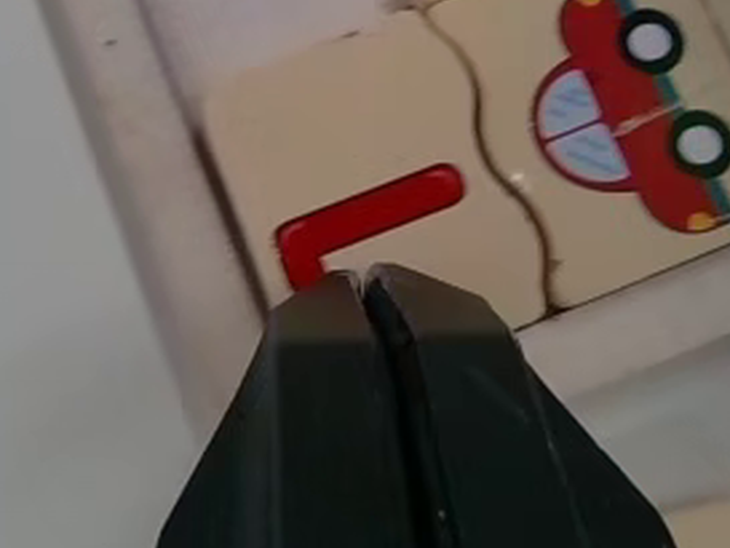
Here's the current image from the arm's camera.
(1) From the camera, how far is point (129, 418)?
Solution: 0.111 meters
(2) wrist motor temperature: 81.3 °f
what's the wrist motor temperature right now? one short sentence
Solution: the wrist motor is at 81.3 °f.
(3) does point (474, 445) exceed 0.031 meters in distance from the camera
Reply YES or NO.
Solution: YES
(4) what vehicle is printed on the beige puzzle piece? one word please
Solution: car
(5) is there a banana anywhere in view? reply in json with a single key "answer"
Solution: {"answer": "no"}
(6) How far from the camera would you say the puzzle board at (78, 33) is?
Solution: 0.115 meters
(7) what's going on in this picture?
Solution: a black gripper is over a beige puzzle with a red car and a red bent shape printed on it, sitting in a whitish frame.
